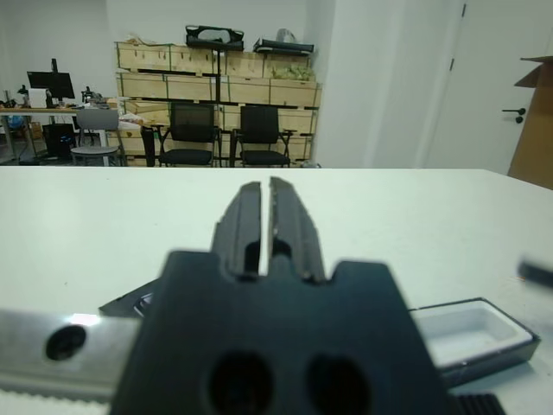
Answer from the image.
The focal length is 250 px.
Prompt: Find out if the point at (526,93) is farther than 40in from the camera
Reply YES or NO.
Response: YES

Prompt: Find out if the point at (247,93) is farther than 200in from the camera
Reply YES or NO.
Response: NO

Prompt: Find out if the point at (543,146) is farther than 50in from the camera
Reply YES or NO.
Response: YES

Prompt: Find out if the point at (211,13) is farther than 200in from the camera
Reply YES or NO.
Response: NO

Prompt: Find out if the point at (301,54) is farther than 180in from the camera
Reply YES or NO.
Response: NO

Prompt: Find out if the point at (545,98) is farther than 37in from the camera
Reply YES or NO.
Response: YES

